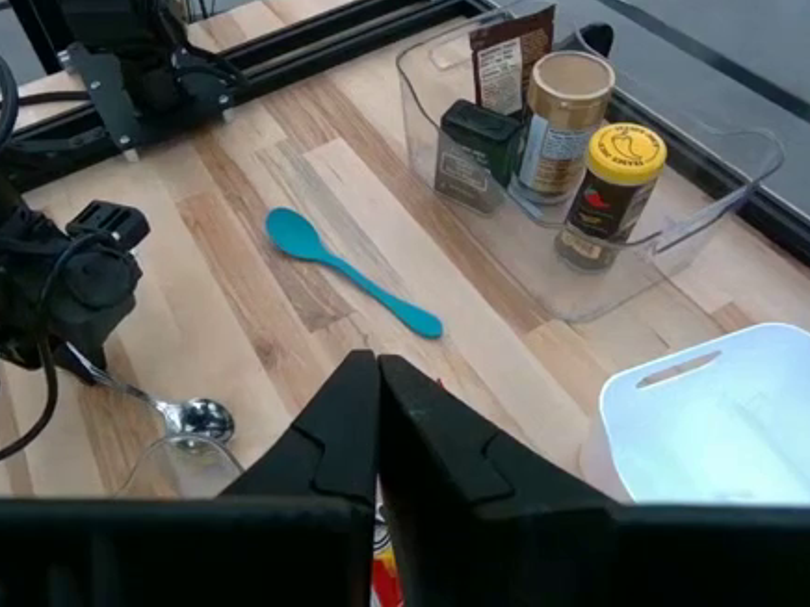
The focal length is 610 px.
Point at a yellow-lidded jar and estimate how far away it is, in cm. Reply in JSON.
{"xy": [628, 151], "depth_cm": 39.7}
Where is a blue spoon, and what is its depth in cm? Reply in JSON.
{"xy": [294, 236], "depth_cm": 51.6}
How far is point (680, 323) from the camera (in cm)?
44.4
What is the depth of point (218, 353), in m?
0.463
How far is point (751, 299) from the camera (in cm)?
45.1
